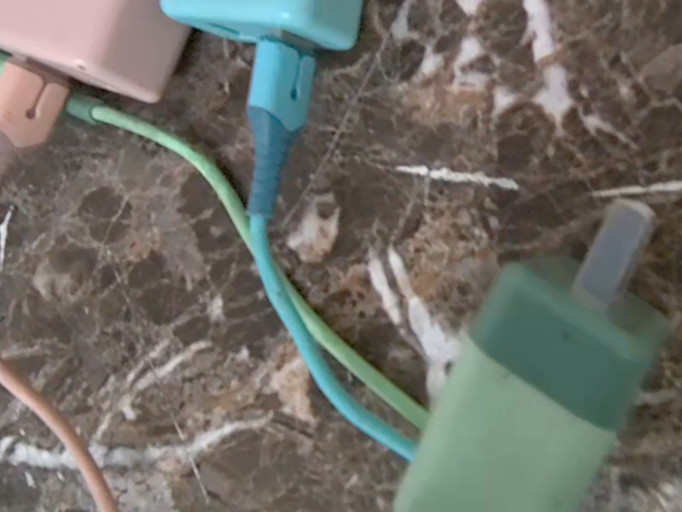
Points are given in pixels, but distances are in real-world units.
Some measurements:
The spot at pixel (x=94, y=398) lies at a distance from the spot at pixel (x=344, y=188) of about 0.096 metres.
Between the spot at pixel (x=646, y=244) and the spot at pixel (x=344, y=188), the one lying at greater depth is the spot at pixel (x=344, y=188).
From where the picture was taken, the spot at pixel (x=353, y=415) is about 0.143 metres away.
The spot at pixel (x=94, y=398) is farther from the camera than the spot at pixel (x=433, y=314) by 0.060 metres.
